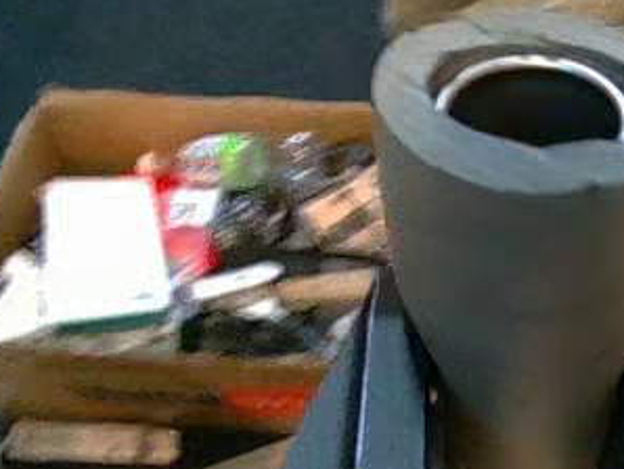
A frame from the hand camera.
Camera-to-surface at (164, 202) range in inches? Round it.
39 in
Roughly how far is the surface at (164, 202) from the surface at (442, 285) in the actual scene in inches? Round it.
37 in
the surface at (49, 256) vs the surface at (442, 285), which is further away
The surface at (49, 256)
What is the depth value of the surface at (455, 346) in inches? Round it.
3 in
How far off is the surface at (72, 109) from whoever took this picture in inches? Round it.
40 in
